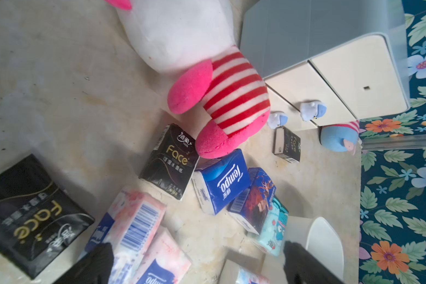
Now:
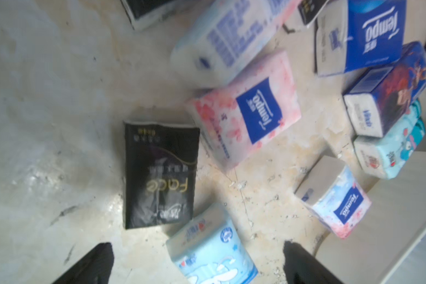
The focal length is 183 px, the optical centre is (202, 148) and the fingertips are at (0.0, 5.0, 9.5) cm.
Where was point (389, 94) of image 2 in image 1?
[251, 209]
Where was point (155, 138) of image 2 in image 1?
out of view
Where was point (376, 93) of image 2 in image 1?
[243, 212]
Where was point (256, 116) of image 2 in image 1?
out of view
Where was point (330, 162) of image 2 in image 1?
[230, 268]
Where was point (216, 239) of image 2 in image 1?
out of view
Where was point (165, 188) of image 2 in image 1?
out of view
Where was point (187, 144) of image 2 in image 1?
out of view
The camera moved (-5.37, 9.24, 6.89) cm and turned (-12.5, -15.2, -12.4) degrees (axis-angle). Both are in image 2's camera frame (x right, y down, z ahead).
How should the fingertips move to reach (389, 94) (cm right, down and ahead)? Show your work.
Same point in image 1: (251, 209)
Lens distortion: small
Without the rotation = (251, 209) rotated by (12.5, 15.2, 12.4) degrees = (292, 186)
Disparity in x = 292 - 389 = -97 px
Pixels from centre = 292 - 202 = 90 px
Depth = (focal length × move right - pixels from centre × move ahead) / disparity = (183 × (-5.37) - 90 × 6.89) / (-97) = (-982.71 - 620.1) / (-97) = -1602.81 / (-97) = 16.5 cm
Right of the camera ≈ 17.0 cm
Down from the camera ≈ -4.6 cm
From the fingertips = (right, down, depth) - fingertips = (17.0, -4.6, 16.5) - (0.0, 5.0, 9.5) = (17.0, -9.6, 7.0) cm
Between the fingers? no
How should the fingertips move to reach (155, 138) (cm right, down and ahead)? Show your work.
Same point in image 1: out of view, so can't triangulate
Depth ≈ 10.9 cm
Right of the camera = (x - centre x) × depth / focal length = (155 - 202) × 10.9 / 183 = -2.8 cm
Down from the camera = (y - centre y) × depth / focal length = (138 - 148) × 10.9 / 183 = -0.6 cm
From the fingertips = (right, down, depth) - fingertips = (-2.8, -0.6, 10.9) - (0.0, 5.0, 9.5) = (-2.8, -5.6, 1.4) cm
Between the fingers? no
